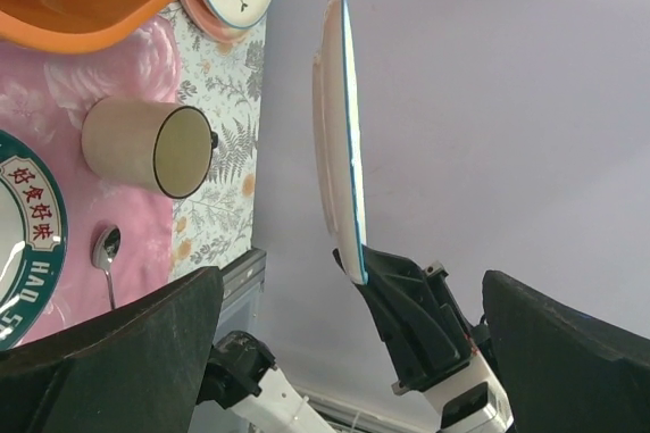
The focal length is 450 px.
Input: If this photo were rotated 180 degrees, would the cream mug at (150, 146) end up left of centre?
Output: No
Input: Which side of the cream mug at (150, 146) is its far side from the gripper, right or left, as the camera sees it?
Output: Left
Input: Should a rope on the teal plate at (34, 221) be pulled rightwards to centre it in the frame?
Output: Yes
